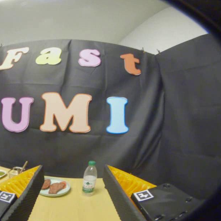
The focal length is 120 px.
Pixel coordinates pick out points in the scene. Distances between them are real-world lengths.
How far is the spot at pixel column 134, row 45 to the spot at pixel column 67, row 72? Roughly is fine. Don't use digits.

One hundred thirty centimetres

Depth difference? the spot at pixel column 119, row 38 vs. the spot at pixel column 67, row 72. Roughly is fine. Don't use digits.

Ninety-nine centimetres

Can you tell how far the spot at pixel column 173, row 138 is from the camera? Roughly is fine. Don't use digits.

Eighty-five centimetres

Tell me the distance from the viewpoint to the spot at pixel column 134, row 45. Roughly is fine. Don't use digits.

One hundred fifty-two centimetres

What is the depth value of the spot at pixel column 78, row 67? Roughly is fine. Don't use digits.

Eighty-eight centimetres

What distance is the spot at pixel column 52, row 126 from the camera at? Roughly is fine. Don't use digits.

Seventy-four centimetres

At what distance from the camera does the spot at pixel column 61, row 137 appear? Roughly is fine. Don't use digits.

Seventy-four centimetres

